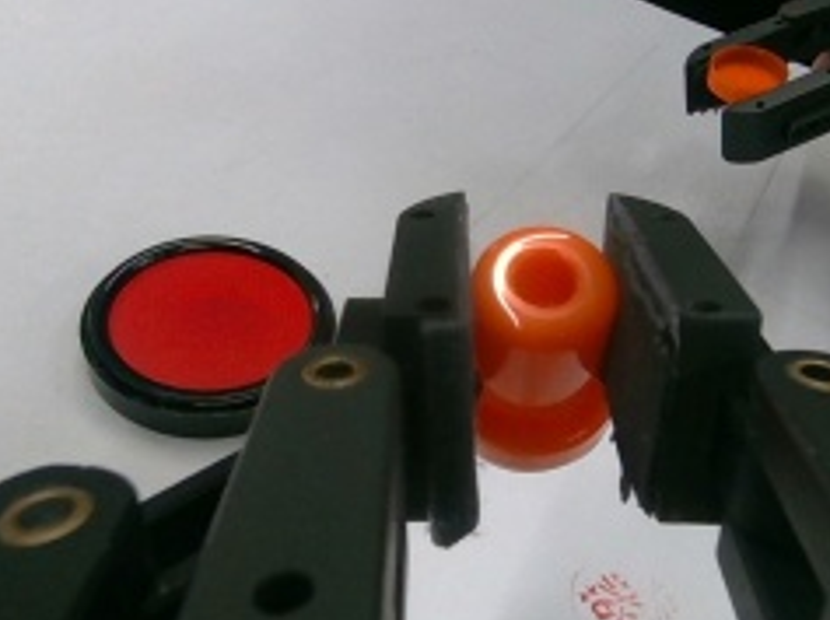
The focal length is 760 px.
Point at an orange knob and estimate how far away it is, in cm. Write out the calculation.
Position in the image: (541, 271)
Edges: (544, 229), (544, 467)
Span in the image = 467 − 229 = 238 px
Actual span ≈ 3.3 cm
Depth = focal length × actual span ÷ span in the image = 760 × 3.3 ÷ 238 = 10.5 cm
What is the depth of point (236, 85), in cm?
32.3
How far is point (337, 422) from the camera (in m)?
0.068
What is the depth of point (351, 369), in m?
0.076
